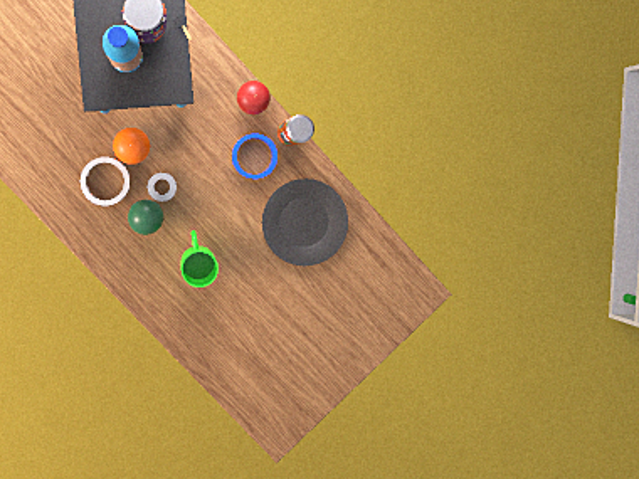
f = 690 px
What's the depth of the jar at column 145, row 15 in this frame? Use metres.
1.06 meters
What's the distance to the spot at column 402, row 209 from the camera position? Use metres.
2.44 meters
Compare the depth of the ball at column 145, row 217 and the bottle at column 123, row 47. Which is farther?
The ball
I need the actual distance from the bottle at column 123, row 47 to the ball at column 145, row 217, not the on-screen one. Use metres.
0.39 meters
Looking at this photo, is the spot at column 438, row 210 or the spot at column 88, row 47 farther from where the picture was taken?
The spot at column 438, row 210
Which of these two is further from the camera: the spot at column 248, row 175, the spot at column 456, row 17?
The spot at column 456, row 17
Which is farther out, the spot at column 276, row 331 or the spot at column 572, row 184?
The spot at column 572, row 184
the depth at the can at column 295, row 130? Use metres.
1.29 meters
